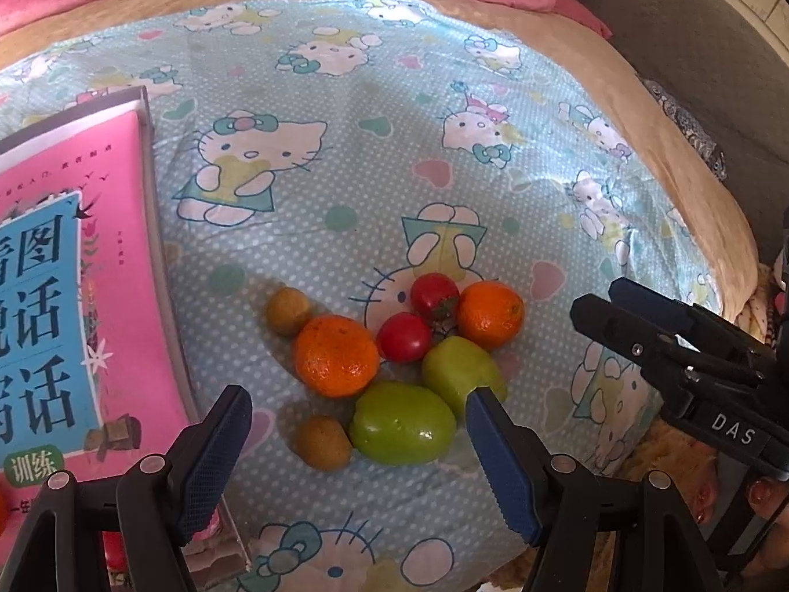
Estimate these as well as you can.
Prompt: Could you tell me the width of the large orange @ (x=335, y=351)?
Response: 4.1 cm.

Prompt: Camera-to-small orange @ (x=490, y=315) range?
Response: 19.3 cm.

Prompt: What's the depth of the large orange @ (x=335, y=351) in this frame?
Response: 16.2 cm.

